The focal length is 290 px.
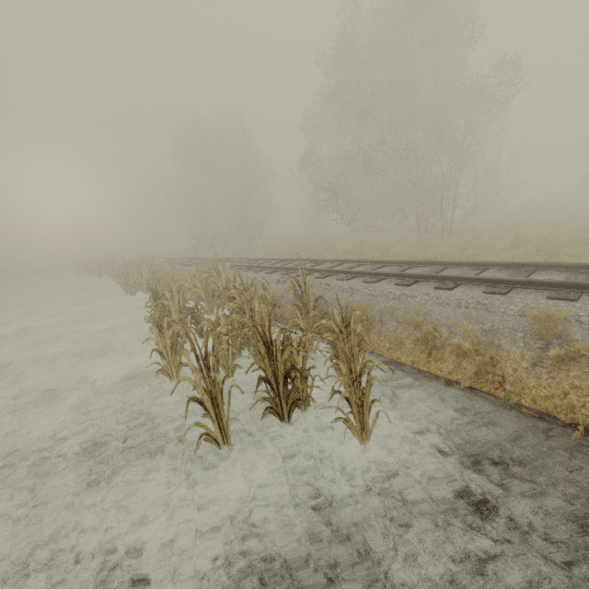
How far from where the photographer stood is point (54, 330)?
38.8ft

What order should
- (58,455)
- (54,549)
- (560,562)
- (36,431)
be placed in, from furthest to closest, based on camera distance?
(36,431), (58,455), (54,549), (560,562)

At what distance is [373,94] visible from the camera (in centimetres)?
1859

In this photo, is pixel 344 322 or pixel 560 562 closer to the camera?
pixel 560 562

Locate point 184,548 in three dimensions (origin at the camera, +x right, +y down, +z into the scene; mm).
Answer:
(-1069, 2463, 2861)

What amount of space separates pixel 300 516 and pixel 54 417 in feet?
17.1

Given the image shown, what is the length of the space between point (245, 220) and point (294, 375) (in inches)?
974

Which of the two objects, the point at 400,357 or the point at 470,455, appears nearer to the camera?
the point at 470,455

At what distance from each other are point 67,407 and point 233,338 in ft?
11.3

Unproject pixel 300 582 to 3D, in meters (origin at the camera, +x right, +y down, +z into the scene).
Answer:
(0.05, 2.39, 2.45)

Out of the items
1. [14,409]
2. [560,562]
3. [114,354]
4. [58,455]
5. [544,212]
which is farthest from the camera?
[544,212]

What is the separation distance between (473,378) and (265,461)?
3.16 metres

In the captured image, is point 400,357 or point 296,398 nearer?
point 296,398

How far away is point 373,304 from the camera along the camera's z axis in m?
6.77

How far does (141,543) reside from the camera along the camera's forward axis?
9.76 feet

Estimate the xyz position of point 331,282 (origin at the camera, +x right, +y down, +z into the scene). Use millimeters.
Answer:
(1113, -344, 8797)

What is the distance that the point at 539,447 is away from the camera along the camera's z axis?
322 centimetres

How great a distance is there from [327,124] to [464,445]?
86.3ft

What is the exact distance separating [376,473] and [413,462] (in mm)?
449

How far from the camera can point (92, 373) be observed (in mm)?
7285

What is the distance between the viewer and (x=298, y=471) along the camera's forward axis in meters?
3.50

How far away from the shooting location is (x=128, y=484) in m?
3.72

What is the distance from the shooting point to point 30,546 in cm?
311
